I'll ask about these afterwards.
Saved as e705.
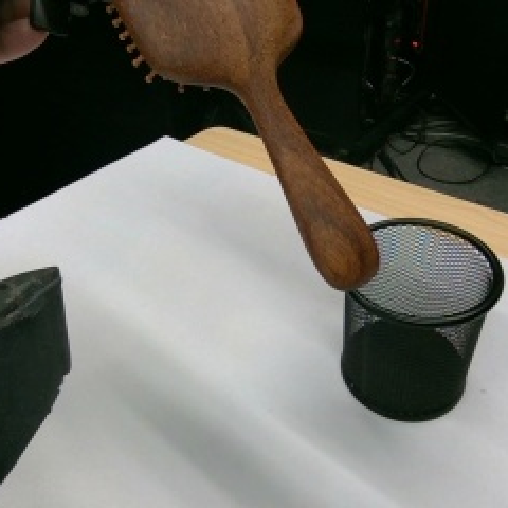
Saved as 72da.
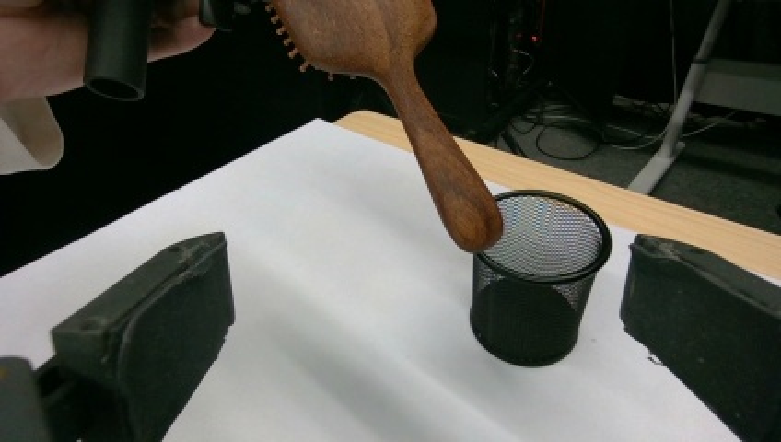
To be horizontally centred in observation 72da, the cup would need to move left.
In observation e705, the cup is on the right.
